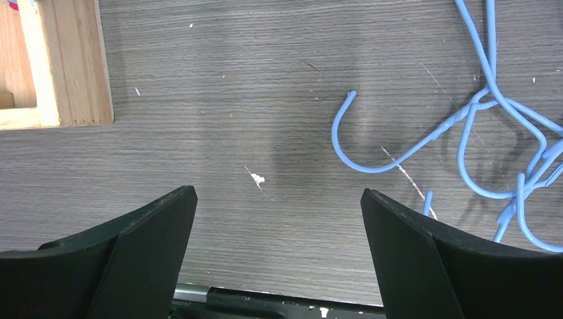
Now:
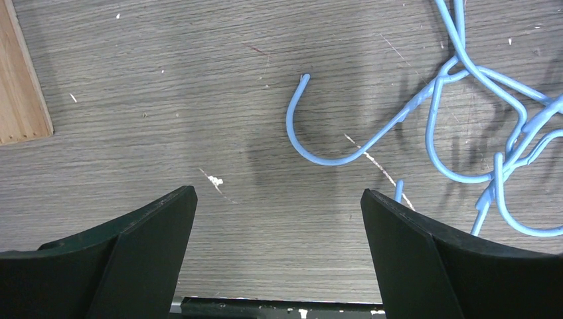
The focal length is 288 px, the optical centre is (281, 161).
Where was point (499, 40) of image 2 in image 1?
[524, 78]
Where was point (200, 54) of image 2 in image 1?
[259, 64]
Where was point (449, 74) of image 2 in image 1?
[479, 102]
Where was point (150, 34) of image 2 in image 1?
[217, 43]
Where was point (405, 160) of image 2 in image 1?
[433, 175]
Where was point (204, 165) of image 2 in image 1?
[249, 163]
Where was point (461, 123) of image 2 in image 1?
[486, 146]
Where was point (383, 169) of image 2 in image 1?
[413, 181]
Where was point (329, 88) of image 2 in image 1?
[372, 105]
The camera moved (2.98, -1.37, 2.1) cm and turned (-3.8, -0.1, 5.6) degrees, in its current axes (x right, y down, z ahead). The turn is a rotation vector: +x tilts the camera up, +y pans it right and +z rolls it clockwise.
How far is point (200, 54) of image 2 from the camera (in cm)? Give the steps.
Same point in image 1: (259, 64)
Lens distortion: small
With the camera's turn undone = (259, 64) rotated by (3.8, 0.1, -5.6) degrees = (248, 45)
Disparity in x = 248 − 200 = 48 px
Pixels from centre = 248 − 281 = -33 px
Depth = (focal length × move right − pixels from centre × move ahead) / disparity = (288 × 2.98 − (-33) × 2.1) / 48 = (858.24 − (-69.3)) / 48 = 927.54 / 48 = 19.3 cm
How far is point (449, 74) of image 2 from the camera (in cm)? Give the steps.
Same point in image 1: (479, 102)
Lens distortion: small
With the camera's turn undone = (479, 102) rotated by (3.8, 0.1, -5.6) degrees = (476, 62)
Disparity in x = 476 − 449 = 27 px
Pixels from centre = 476 − 281 = 195 px
Depth = (focal length × move right − pixels from centre × move ahead) / disparity = (288 × 2.98 − 195 × 2.1) / 27 = (858.24 − 409.5) / 27 = 448.74 / 27 = 16.6 cm
